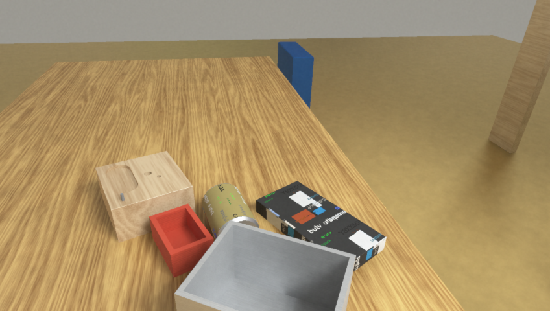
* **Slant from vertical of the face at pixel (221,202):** 69 degrees
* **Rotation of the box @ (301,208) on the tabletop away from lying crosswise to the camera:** 50 degrees
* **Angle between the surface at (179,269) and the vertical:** 0 degrees
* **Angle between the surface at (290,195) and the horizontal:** 0 degrees
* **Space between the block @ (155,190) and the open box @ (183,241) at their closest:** 15 mm
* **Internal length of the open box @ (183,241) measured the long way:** 89 mm
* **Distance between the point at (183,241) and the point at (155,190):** 103 mm
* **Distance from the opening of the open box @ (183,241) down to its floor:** 39 mm
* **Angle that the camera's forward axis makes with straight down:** 61 degrees
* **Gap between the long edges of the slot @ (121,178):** 45 mm
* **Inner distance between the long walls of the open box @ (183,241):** 53 mm
